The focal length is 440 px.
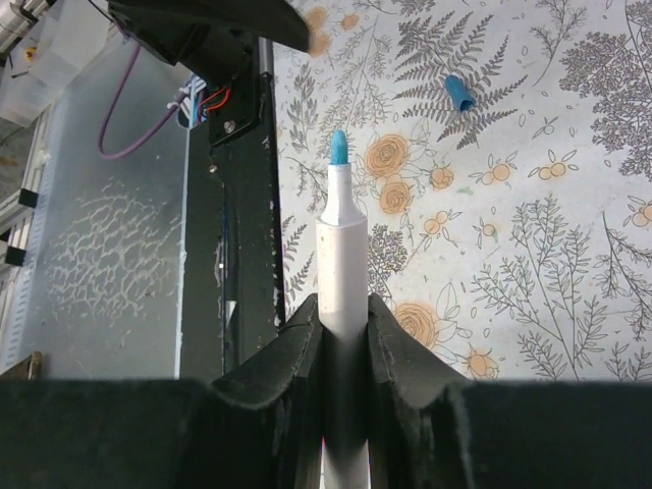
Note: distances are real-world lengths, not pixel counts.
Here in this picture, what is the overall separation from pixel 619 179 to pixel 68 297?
622 millimetres

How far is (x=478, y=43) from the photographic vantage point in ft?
1.14

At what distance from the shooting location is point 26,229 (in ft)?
2.44

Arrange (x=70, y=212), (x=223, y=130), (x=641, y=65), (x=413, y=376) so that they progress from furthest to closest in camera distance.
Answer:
(x=70, y=212) > (x=223, y=130) > (x=641, y=65) > (x=413, y=376)

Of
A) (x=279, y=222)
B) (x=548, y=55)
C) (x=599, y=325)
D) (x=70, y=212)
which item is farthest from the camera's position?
(x=70, y=212)

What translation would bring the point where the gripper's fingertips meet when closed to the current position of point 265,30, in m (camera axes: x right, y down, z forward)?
(-0.029, -0.100, 0.017)

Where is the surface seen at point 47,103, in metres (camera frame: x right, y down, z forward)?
(-0.540, -0.274, 0.879)

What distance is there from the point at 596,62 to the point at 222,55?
0.36 metres

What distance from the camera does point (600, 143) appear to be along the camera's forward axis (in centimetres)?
27.0

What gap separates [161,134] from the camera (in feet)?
1.92

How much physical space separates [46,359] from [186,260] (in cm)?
27.0

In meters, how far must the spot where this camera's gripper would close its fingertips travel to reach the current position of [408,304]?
0.17

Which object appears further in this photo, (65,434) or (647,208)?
(647,208)

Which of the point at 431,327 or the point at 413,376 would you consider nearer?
the point at 413,376

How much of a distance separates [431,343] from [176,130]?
16.93 inches

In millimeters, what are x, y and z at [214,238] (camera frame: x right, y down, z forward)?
(-112, -5, 452)

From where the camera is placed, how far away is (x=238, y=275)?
419 mm

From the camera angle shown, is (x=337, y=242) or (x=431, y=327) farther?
(x=431, y=327)

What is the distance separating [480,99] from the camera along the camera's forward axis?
33.0 centimetres

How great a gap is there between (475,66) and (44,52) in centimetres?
78.8

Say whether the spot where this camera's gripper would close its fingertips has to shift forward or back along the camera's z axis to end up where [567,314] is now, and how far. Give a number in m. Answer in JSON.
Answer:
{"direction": "forward", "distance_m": 0.101}

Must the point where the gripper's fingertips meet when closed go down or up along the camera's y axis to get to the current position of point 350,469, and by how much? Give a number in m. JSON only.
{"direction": "down", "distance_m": 0.038}

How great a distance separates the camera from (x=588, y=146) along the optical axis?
274mm

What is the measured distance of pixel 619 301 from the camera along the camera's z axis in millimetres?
237

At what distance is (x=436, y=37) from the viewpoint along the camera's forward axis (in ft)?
1.23

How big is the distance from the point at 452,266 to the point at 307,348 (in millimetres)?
226

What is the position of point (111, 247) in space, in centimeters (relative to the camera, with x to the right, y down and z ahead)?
(-26.9, 0.3, 56.6)
